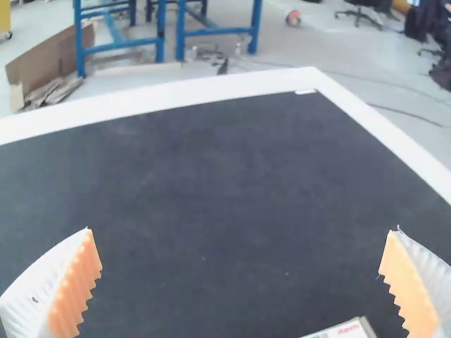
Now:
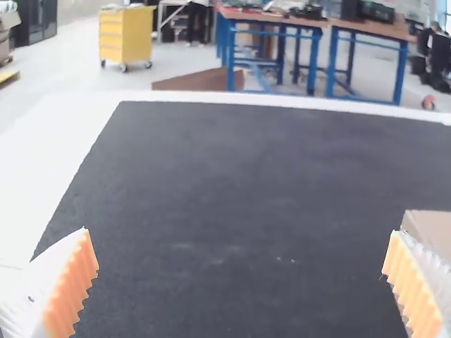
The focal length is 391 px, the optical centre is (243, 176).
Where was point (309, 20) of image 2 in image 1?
out of view
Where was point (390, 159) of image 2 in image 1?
[217, 178]
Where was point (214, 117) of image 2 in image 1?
[29, 158]
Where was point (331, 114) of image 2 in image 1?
[154, 113]
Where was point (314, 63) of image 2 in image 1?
[162, 4]
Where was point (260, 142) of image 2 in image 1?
[71, 191]
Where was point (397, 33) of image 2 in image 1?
out of view
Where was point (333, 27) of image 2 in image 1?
out of view
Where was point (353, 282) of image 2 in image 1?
out of view
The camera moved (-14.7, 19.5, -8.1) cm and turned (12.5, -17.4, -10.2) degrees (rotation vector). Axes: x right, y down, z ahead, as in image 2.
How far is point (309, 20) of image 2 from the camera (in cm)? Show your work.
Match in image 1: out of view, so can't triangulate
Depth by eye ≈ 270.7 cm
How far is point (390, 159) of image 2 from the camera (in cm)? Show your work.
Match in image 1: (217, 178)
Lens distortion: too large to triangulate
Depth by eye ≈ 73.1 cm
